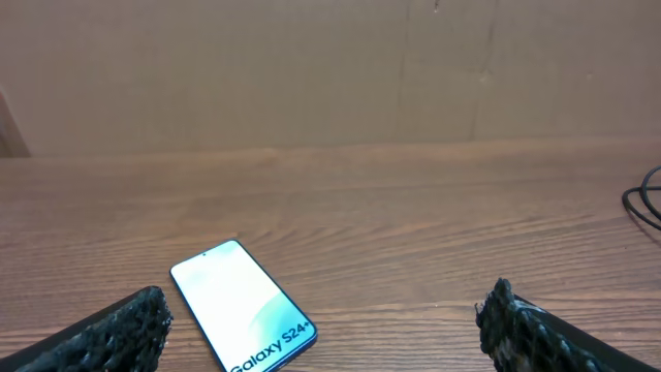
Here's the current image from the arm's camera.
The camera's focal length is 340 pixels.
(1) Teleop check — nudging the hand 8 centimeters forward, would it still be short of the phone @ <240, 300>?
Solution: yes
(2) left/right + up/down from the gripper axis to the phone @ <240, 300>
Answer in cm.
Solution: left 8.1, then down 15.0
